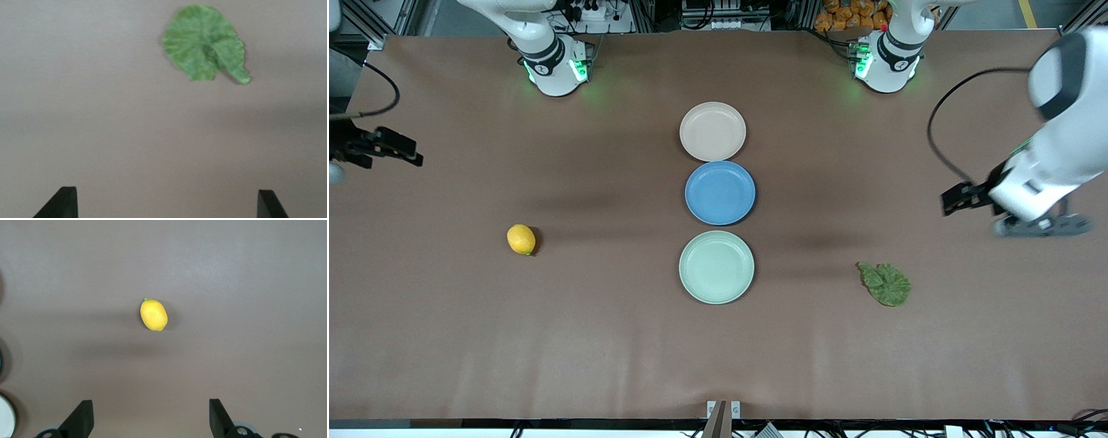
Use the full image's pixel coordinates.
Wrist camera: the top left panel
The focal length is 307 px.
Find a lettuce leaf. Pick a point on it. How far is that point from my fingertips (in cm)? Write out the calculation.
Where the fingertips would meet: at (167, 204), depth ≈ 16.4 cm
Lettuce leaf: at (205, 43), depth ≈ 46.2 cm
Forward = object depth - fingertip depth = 46.2 - 16.4 = 29.8 cm
Right of the fingertips ≈ 3.7 cm
Down from the fingertips ≈ -13.0 cm
Distance = sqrt(forward^2 + right^2 + down^2) = sqrt(29.8^2 + 3.7^2 + (-13.0)^2) = 32.7 cm
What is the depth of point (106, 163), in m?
0.502
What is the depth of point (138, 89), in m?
0.482
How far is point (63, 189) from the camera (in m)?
0.146
